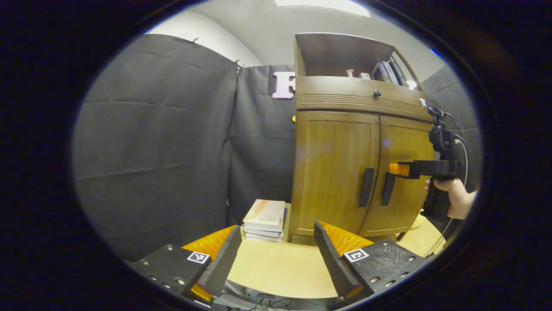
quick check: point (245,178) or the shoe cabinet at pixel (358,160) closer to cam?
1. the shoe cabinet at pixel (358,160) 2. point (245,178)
1
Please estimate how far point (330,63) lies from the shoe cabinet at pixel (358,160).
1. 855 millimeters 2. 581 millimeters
1
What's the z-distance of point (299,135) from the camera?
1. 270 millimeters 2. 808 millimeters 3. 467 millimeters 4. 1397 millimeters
3
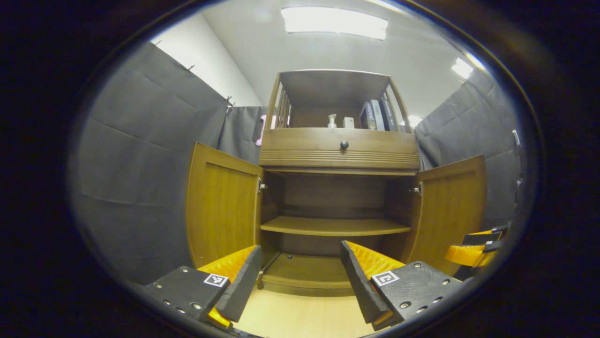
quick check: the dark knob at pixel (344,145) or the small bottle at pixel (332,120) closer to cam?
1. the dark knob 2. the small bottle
1
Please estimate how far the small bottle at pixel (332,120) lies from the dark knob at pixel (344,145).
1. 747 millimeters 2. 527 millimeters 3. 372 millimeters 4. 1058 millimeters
3
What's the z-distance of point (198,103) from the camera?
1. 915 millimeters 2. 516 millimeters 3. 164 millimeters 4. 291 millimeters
1
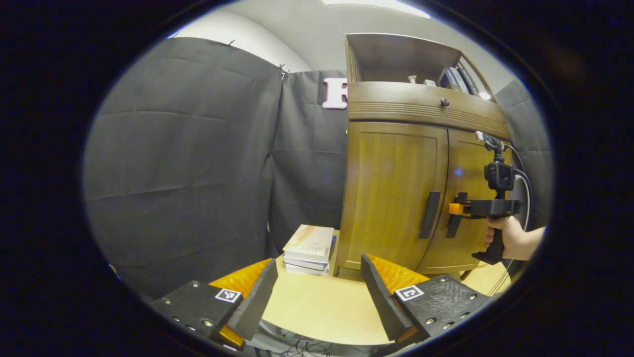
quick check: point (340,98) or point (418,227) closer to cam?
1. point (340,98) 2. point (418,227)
2
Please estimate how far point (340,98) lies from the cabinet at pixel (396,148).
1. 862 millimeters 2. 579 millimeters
1
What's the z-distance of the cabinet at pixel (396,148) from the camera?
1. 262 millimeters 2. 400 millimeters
2
